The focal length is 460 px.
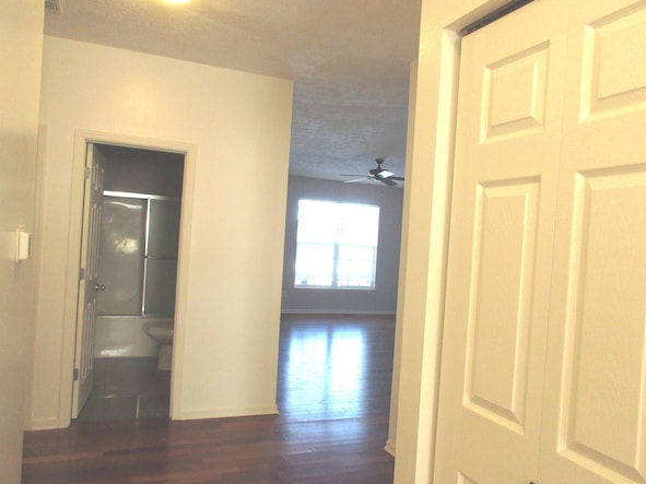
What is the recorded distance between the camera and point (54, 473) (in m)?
2.61

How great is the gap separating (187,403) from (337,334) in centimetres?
402

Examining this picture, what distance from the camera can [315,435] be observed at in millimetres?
3385

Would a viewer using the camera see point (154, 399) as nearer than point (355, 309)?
Yes

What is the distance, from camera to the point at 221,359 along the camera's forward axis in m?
3.61

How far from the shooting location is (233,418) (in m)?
3.57

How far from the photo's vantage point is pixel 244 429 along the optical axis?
3.39 m

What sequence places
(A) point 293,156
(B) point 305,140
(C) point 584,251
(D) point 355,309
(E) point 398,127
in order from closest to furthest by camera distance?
(C) point 584,251, (E) point 398,127, (B) point 305,140, (A) point 293,156, (D) point 355,309

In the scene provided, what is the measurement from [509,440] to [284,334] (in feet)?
19.7

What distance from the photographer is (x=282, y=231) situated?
3.80m

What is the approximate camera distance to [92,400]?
12.5 feet

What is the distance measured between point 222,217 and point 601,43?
2.97 metres

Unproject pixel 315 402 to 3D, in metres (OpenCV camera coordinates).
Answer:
(-0.07, 1.45, 4.12)

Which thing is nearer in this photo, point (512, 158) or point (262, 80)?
point (512, 158)

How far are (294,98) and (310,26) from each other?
1.46 meters

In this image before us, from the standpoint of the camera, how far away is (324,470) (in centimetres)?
286

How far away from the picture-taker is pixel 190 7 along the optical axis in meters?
2.60

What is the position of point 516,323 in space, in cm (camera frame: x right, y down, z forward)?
(49, 21, 116)

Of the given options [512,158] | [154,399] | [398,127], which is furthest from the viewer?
[398,127]

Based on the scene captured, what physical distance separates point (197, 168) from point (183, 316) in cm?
113

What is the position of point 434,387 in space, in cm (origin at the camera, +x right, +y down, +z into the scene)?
(35, 45, 143)

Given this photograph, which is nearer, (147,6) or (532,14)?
(532,14)

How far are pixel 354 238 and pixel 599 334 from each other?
845cm
